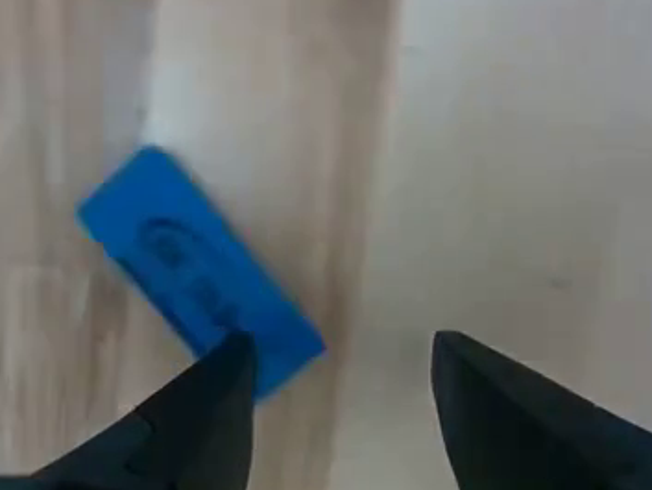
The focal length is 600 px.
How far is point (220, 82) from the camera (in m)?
0.110
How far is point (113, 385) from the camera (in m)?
0.121
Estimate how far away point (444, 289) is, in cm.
11.2
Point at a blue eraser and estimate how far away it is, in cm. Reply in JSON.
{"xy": [152, 219], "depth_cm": 11.3}
